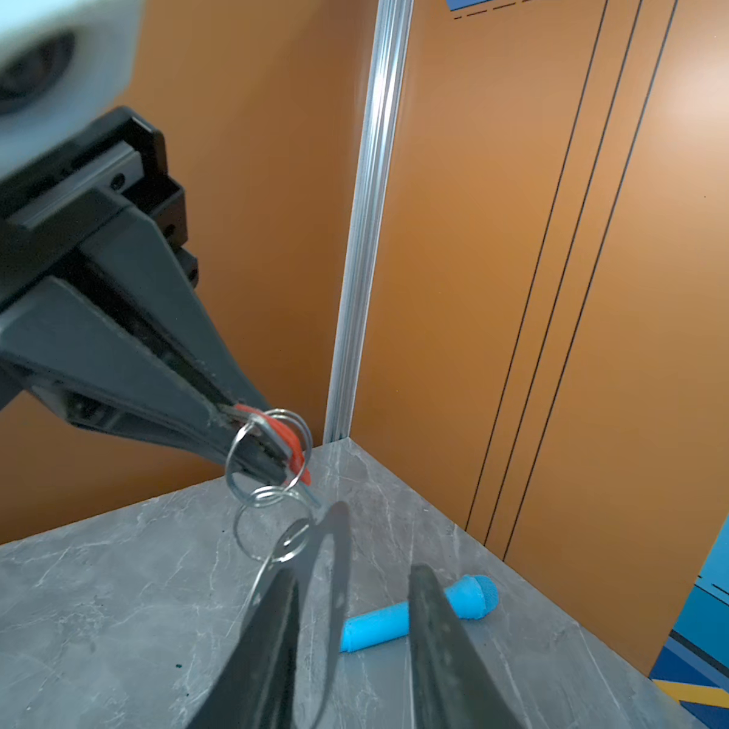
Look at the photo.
**How far is the red tag at (296, 450) from the end of the gripper fingers, in cm?**
3.7 cm.

